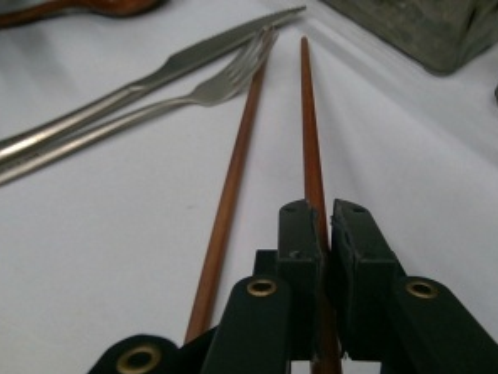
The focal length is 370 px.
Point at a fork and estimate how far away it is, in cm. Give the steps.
Pixel: (217, 88)
Endpoints: (15, 180), (268, 53)
Span in pixels = sqrt((268 - 15)^2 + (180 - 53)^2) = 283 px
True span ≈ 16.6 cm
Distance from the camera = focal length * true span / span in pixels = 370 * 16.6 / 283 = 21.7 cm
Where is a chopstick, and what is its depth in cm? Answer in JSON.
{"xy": [204, 305], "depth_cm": 15.2}
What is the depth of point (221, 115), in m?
0.21
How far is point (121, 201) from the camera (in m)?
0.19
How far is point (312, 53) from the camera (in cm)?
23.0
